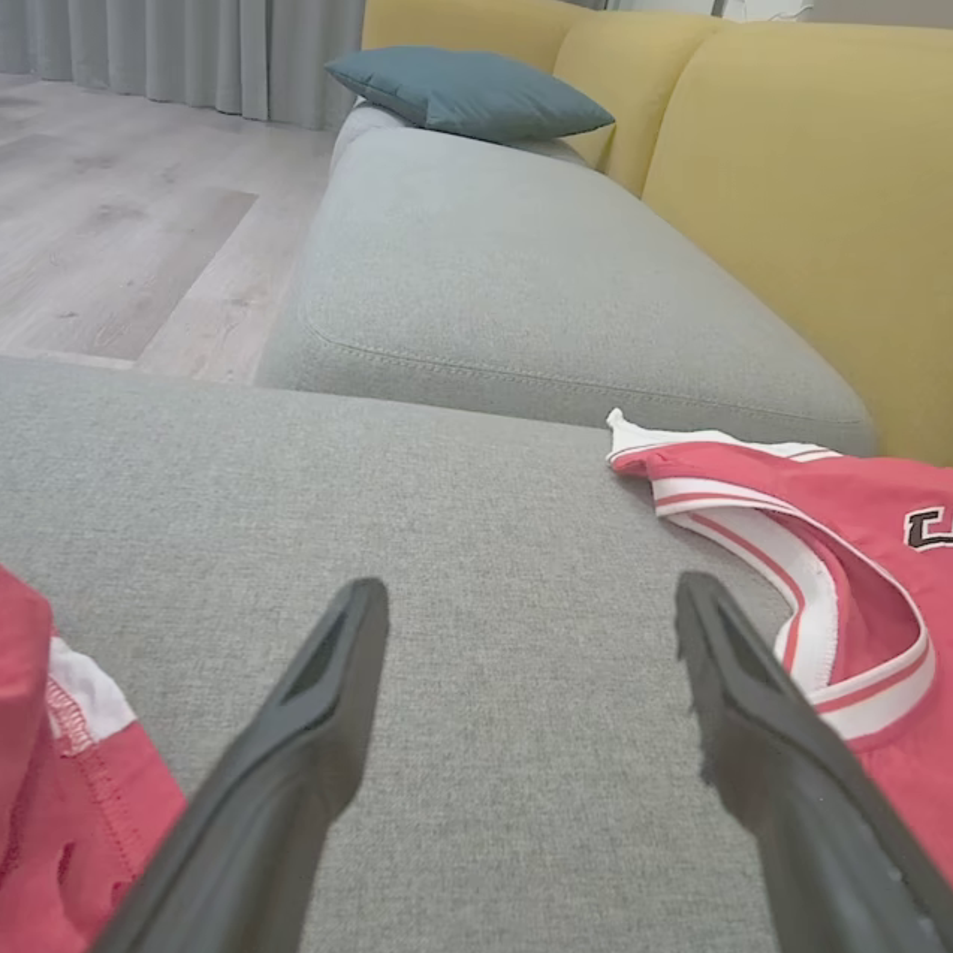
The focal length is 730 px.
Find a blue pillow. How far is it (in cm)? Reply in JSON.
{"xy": [463, 93], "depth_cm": 145.4}
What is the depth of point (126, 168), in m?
2.06
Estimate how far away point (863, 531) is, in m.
0.35
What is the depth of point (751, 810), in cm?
7.9
